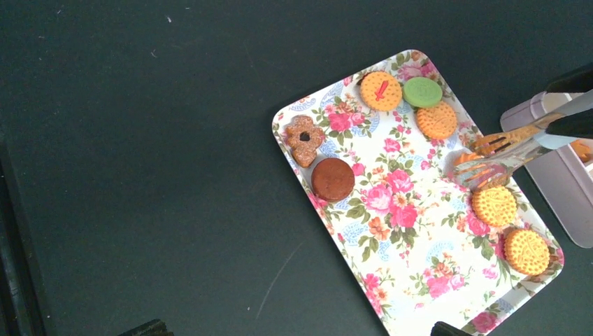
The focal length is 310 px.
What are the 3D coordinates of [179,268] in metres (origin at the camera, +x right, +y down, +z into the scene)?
(-0.113, 0.092, 0.285)

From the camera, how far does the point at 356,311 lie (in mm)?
297

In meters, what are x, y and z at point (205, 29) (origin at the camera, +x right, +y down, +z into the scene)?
(-0.108, -0.164, 0.350)

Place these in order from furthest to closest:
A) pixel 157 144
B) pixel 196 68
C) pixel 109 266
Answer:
1. pixel 196 68
2. pixel 157 144
3. pixel 109 266

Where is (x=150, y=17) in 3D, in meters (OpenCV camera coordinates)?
(-0.170, -0.174, 0.345)

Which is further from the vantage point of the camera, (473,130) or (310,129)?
(473,130)

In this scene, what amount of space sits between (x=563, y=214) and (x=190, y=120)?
1.404ft

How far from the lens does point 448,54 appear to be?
387 millimetres

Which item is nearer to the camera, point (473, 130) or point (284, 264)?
point (284, 264)

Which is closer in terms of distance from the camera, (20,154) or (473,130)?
(20,154)

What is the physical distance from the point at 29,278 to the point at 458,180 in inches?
17.01

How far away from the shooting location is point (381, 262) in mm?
309

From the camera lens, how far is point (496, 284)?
32.0 cm

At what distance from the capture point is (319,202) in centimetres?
31.4

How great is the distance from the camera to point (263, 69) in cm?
34.7

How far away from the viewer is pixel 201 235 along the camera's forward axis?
295mm

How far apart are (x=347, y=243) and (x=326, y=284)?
0.05m

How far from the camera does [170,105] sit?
1.058 feet

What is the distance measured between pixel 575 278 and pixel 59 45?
61.9 centimetres

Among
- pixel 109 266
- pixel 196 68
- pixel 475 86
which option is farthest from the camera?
pixel 475 86

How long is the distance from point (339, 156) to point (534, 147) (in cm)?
16.9

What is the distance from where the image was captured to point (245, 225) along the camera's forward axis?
0.993 feet

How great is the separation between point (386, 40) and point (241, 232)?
0.29 metres
